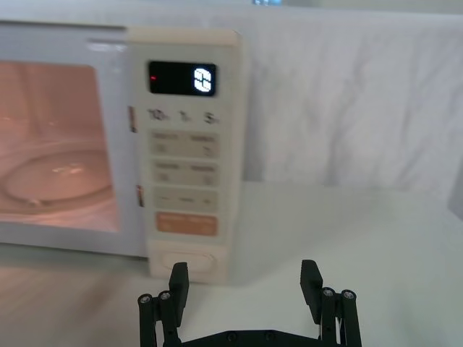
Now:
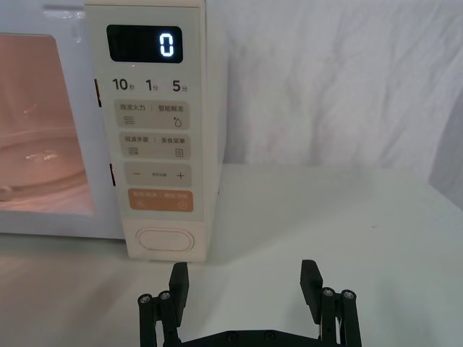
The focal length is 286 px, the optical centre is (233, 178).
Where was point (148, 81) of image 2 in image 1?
[182, 112]
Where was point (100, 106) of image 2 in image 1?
[133, 132]
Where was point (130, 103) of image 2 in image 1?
[164, 133]
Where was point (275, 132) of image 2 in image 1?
[292, 151]
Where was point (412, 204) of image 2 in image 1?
[431, 231]
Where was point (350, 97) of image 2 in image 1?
[369, 119]
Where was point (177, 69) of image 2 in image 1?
[211, 102]
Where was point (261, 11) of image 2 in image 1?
[283, 34]
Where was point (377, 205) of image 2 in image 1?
[395, 230]
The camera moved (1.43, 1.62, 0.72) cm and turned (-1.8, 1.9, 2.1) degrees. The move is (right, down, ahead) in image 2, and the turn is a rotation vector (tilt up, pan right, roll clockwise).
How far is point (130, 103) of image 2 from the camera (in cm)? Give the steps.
Same point in image 1: (164, 133)
Lens distortion: small
Without the rotation = (164, 133) rotated by (1.8, -1.9, -2.1) degrees = (152, 126)
Shift in y = 126 - 103 = 23 px
Pixels from centre = 126 - 178 = -52 px
Depth = (focal length × move down - pixels from centre × move ahead) / shift = (286 × 1.62 - (-52) × 0.72) / 23 = (463.32 - (-37.44)) / 23 = 500.76 / 23 = 21.8 cm
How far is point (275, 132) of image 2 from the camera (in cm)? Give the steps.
Same point in image 1: (292, 151)
Lens distortion: small
Without the rotation = (292, 151) rotated by (1.8, -1.9, -2.1) degrees = (281, 140)
Shift in y = 140 - 132 = 8 px, too small to triangulate
Depth by eye ≈ 59.4 cm
